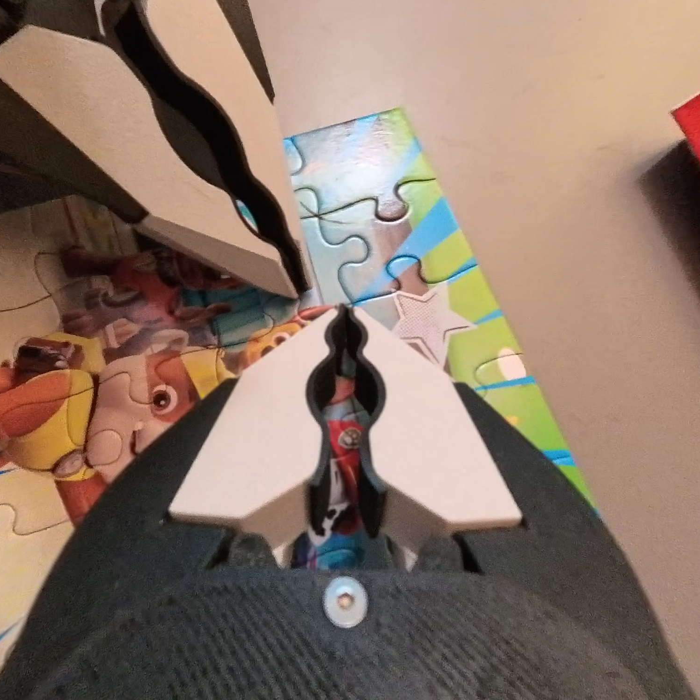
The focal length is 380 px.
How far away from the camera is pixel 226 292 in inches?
6.21

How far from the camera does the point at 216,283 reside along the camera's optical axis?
15.8 centimetres

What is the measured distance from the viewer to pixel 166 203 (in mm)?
102

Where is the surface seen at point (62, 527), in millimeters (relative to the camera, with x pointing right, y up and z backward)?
(-103, -63, -134)

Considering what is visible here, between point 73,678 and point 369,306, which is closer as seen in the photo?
point 73,678

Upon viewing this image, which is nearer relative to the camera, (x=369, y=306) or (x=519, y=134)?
(x=369, y=306)

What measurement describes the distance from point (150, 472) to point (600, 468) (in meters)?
0.16

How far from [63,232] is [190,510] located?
15.7cm

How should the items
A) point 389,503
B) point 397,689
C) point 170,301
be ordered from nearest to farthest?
point 397,689
point 389,503
point 170,301

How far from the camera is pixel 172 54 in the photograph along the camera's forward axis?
3.85 inches

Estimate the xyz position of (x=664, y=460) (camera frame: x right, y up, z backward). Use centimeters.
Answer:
(12.3, -4.3, -14.9)

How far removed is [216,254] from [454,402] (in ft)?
0.28

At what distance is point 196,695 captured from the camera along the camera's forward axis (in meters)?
0.04

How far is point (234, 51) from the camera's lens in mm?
109

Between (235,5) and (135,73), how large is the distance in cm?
4.0

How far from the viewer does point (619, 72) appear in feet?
0.64

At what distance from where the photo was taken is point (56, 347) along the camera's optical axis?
0.488ft

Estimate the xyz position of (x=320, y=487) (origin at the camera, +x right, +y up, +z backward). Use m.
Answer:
(-0.006, -0.026, -0.072)

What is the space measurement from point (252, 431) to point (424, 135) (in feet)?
0.55

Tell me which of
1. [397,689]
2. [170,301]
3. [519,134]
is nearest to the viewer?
[397,689]

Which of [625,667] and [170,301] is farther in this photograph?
[170,301]

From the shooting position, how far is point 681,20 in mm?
206

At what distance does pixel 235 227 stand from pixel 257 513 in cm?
8.8
